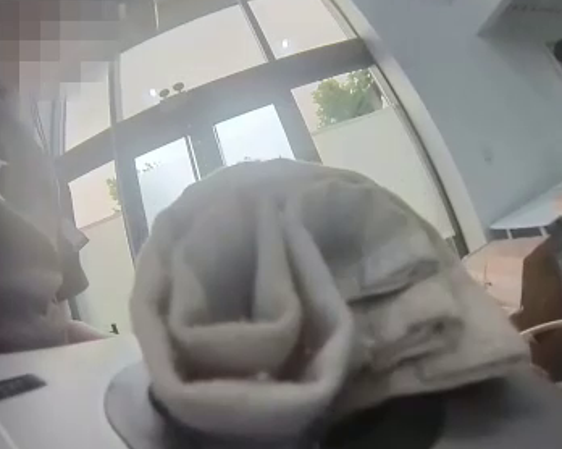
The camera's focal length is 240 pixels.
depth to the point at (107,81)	217 centimetres.
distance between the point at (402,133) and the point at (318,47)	116 centimetres.
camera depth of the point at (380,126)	198 centimetres.
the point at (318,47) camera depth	198 centimetres.
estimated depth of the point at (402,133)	196 centimetres.
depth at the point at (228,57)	210 centimetres.
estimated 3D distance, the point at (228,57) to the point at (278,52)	52 centimetres.
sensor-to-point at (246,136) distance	201 centimetres.
